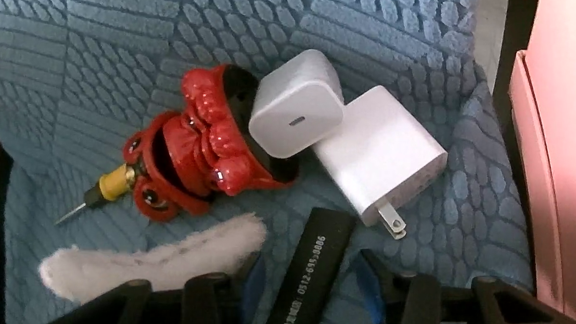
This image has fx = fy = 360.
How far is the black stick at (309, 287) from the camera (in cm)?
16.5
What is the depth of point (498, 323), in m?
0.064
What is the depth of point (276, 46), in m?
0.144
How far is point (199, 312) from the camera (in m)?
0.072
